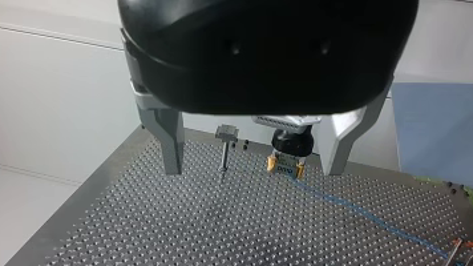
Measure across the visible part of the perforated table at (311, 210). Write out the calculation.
True size ≈ 85.2 cm
Opposite edges: (57, 210), (472, 210)
Size in the image = 472 - 57 = 415 px
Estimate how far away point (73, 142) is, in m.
1.74
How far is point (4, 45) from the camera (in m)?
1.60
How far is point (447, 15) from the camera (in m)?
1.38
